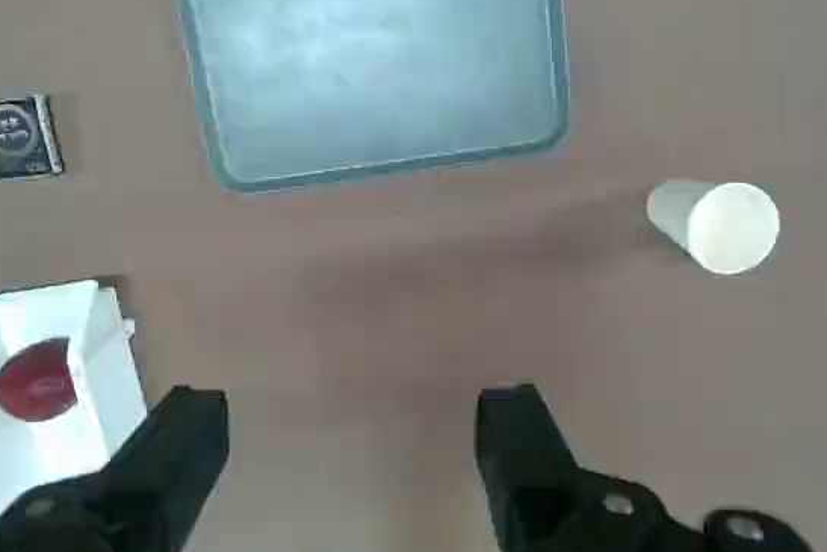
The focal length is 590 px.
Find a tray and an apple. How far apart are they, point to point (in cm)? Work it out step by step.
Tray: pixel (375, 35), depth ≈ 55.2 cm
Apple: pixel (35, 384), depth ≈ 54.7 cm
Difference across the image ≈ 46.0 cm
Depth difference = 55.2 − 54.7 = 0.5 cm
Total distance = √(difference across the image² + depth difference²) = √(46.0² + 0.5²) = 46.0 cm
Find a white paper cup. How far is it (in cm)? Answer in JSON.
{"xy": [718, 226], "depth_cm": 49.3}
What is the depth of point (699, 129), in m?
0.580
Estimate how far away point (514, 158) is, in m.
0.581
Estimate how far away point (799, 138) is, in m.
0.585
